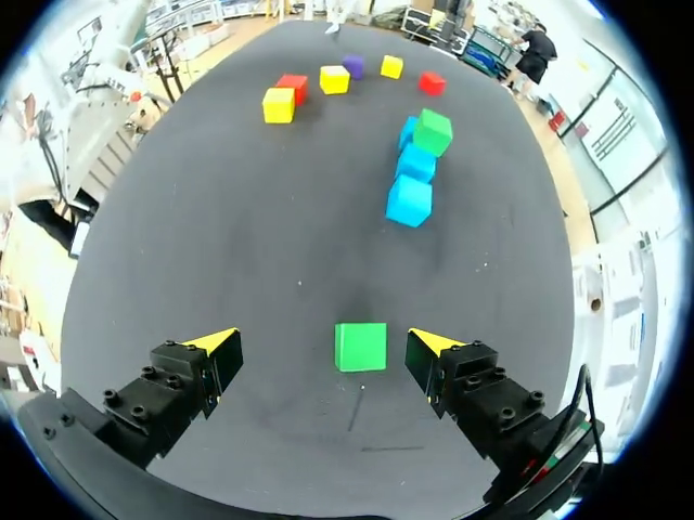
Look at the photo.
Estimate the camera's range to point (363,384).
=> 15.0 cm
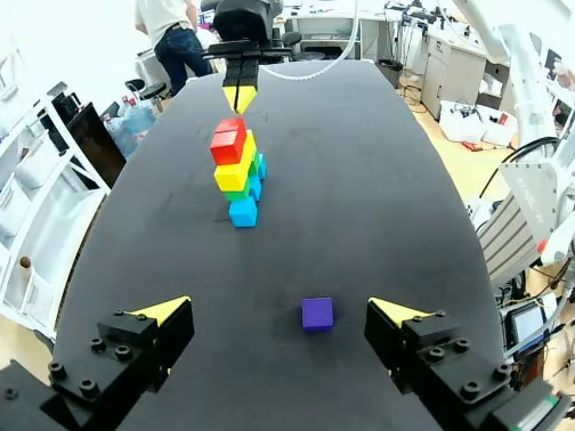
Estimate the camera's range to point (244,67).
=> 28.7 cm
